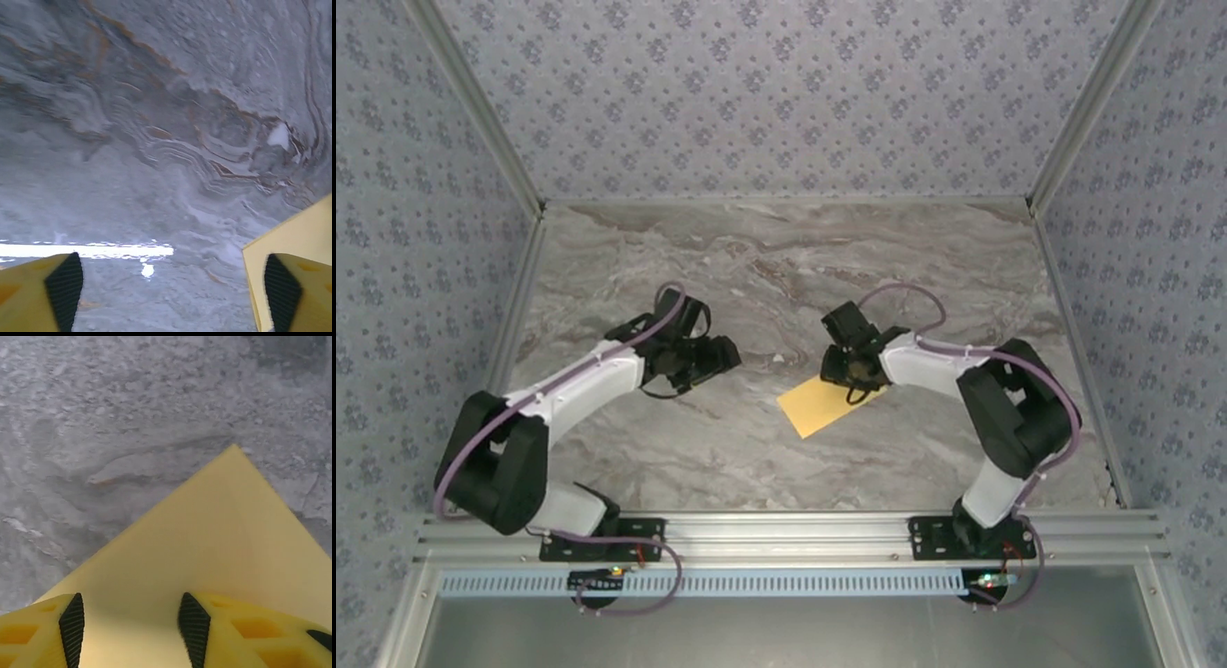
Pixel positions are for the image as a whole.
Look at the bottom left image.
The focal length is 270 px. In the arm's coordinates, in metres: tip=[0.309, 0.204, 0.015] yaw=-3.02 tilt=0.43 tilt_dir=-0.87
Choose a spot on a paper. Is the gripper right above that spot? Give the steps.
Paper: at (214, 544)
Where the gripper would land: (137, 600)
Gap right in the image ≈ 0.026 m
Gap up in the image ≈ 0.022 m
Image right, in the arm's axes = (cos(yaw), sin(yaw)) = (cos(-3.02), sin(-3.02)) = (-0.993, -0.121)
Image up, in the arm's axes = (-sin(yaw), cos(yaw)) = (0.121, -0.993)
Move = gap right × image right + gap up × image up = 0.026 × (-0.993, -0.121) + 0.022 × (0.121, -0.993) = (-0.023, -0.025) m
Target = tip + move = (0.309, 0.204) + (-0.023, -0.025) = (0.286, 0.179) m
Distance to move = √((-0.023)² + (-0.025)²) = 0.034 m
Lined up (within 0.02 m)? 0.034 ≥ 0.02, so no
